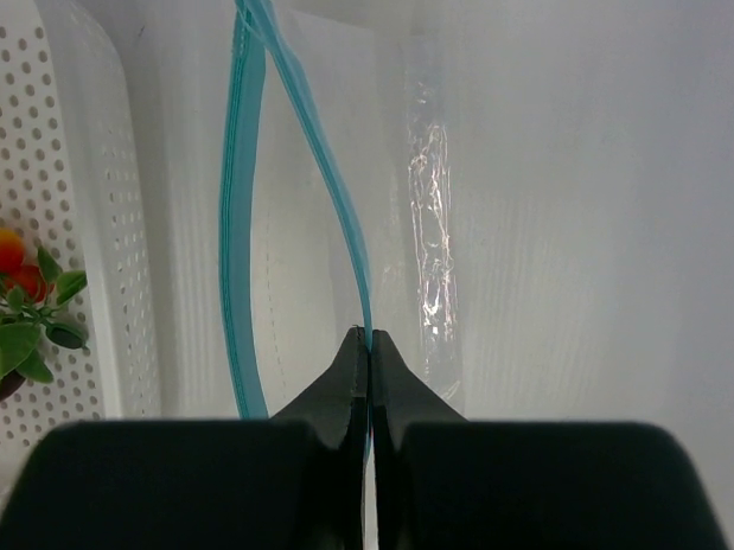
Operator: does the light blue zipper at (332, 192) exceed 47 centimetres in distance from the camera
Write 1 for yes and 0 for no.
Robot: 0
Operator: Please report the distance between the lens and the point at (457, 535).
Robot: 2.9 centimetres.
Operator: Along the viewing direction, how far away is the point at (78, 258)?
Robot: 29.1 centimetres.
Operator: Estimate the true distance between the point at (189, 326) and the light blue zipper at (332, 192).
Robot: 12.8 centimetres.
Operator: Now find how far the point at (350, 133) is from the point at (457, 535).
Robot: 25.8 centimetres.
